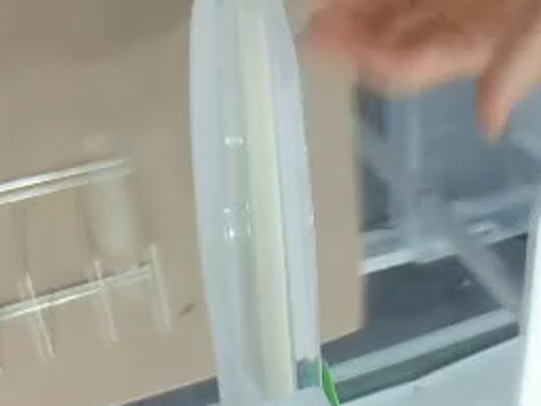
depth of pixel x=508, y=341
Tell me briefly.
About 196 centimeters from the camera.

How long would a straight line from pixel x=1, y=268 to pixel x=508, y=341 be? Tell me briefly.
approx 170 centimeters

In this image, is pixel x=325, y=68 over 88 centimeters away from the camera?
No

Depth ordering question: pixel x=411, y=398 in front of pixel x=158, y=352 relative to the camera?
No

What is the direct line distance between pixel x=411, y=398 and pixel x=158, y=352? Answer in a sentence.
That's roughly 138 centimeters.

